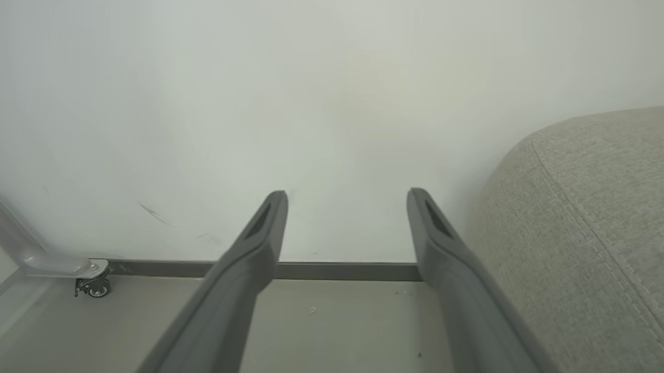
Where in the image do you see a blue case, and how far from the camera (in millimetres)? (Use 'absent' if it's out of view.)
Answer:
absent
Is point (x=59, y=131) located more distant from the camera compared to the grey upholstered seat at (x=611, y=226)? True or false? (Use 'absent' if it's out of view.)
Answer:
true
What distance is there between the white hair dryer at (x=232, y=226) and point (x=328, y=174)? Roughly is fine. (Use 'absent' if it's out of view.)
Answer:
absent
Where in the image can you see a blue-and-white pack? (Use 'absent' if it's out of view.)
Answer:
absent
